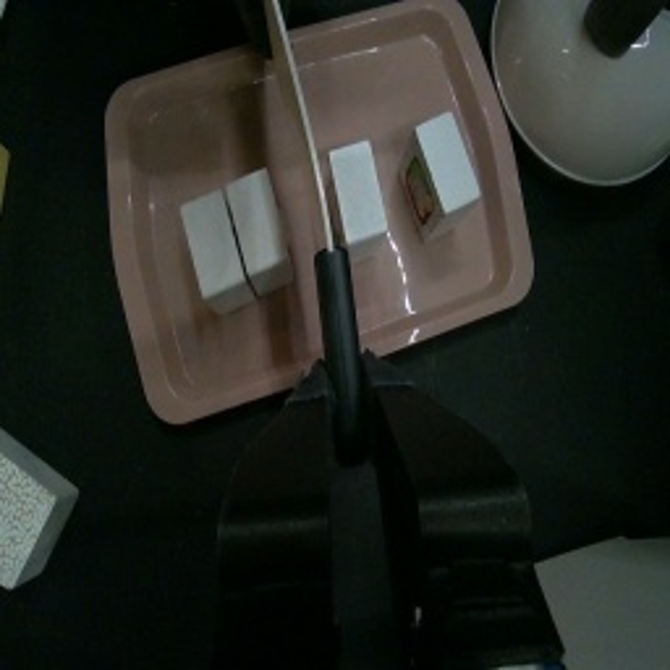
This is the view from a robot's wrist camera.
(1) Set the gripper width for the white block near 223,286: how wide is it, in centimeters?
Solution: approx. 2.1cm
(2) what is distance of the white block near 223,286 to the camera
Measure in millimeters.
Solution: approx. 194mm
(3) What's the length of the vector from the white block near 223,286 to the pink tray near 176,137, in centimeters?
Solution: approx. 9.5cm
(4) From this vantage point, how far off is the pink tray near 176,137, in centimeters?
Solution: approx. 24.2cm
